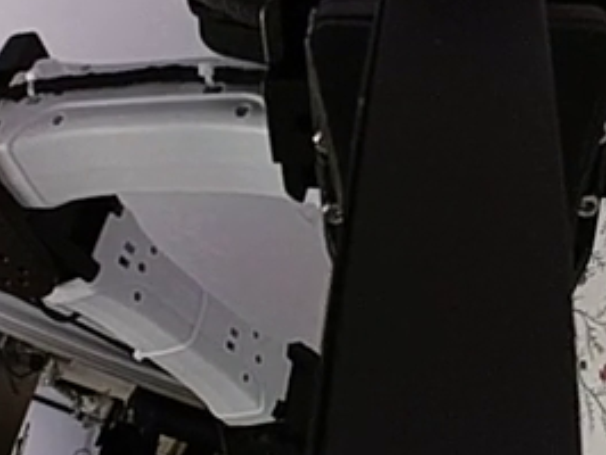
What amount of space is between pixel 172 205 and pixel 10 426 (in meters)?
0.55

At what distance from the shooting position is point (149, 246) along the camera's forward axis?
48.2 centimetres

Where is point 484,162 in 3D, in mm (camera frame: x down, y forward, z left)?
(-8, 92, -22)

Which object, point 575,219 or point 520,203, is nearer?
point 520,203

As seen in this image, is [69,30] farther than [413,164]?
Yes

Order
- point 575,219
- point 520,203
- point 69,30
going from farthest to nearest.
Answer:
point 69,30 → point 575,219 → point 520,203

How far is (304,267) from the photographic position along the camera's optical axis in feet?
2.59

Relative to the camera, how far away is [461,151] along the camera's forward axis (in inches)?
3.66

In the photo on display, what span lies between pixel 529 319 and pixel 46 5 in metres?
0.66

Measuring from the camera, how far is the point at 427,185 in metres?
0.09

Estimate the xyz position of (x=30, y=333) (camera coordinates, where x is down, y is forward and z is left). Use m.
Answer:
(0.119, 0.855, 0.315)

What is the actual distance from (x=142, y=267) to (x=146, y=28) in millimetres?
274

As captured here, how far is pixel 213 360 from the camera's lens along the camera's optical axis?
0.51 meters

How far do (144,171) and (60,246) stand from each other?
0.09 m

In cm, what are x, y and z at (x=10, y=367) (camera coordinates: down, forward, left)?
(20.2, 108.6, 43.6)

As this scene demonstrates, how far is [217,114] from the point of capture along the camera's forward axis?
322 mm

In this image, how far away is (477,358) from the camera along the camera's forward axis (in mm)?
75

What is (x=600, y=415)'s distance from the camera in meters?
0.42

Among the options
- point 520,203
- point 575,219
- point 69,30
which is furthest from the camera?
point 69,30

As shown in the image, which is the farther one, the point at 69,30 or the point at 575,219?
the point at 69,30

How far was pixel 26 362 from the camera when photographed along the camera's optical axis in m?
1.10

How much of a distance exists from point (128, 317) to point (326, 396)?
40.7cm

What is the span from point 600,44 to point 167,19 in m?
0.55
